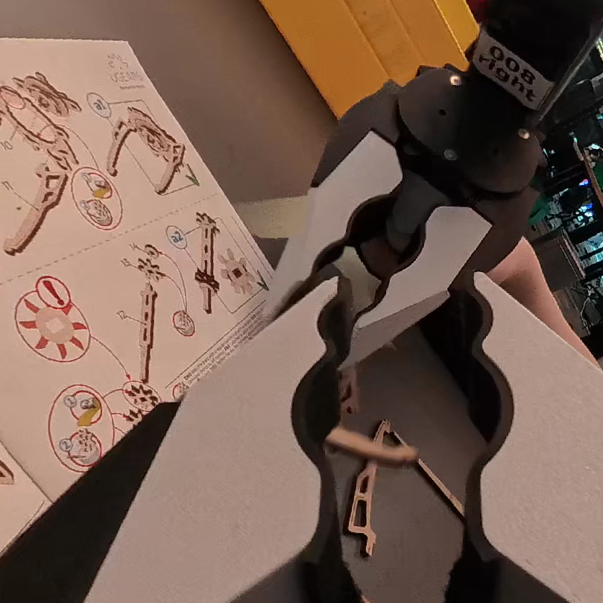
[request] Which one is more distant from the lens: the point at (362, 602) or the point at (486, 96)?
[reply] The point at (486, 96).
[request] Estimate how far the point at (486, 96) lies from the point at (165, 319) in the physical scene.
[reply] Approx. 17.9cm.
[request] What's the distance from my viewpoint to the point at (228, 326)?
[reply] Approx. 24.9cm.
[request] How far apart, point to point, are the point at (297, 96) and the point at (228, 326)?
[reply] Approx. 21.9cm.
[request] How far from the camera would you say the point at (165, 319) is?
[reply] Approx. 22.3cm.
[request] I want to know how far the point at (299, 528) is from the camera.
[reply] Approx. 7.4cm.
